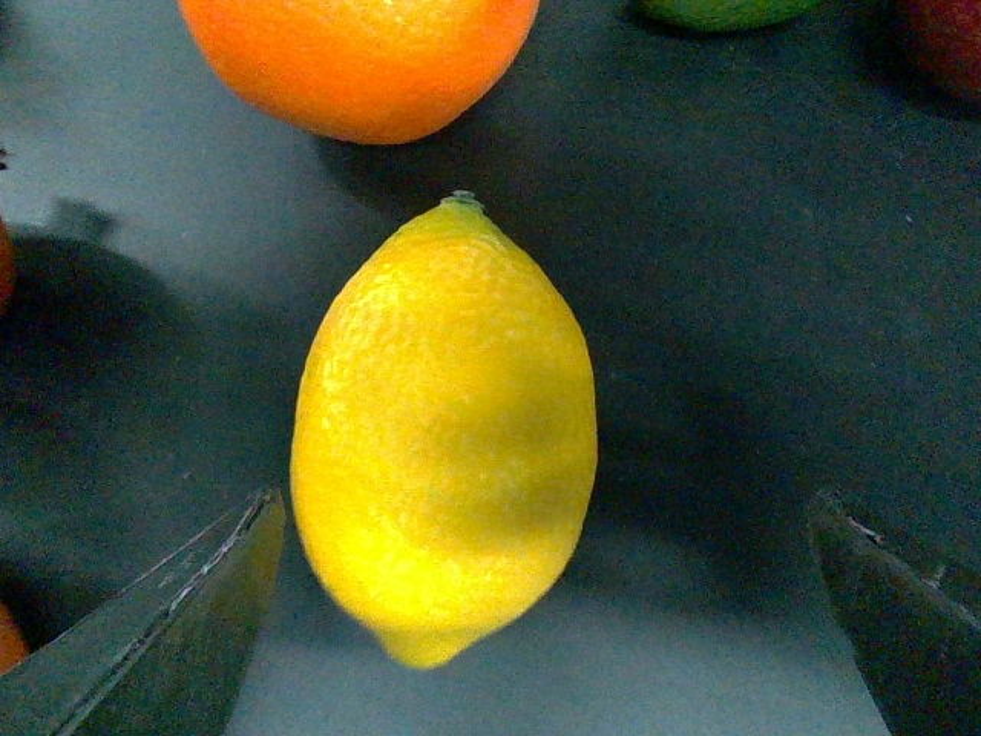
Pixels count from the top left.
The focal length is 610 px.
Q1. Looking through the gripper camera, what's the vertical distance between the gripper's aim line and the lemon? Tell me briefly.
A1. Estimate: 0.009 meters up.

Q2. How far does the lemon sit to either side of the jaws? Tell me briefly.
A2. 0.015 meters left, approximately.

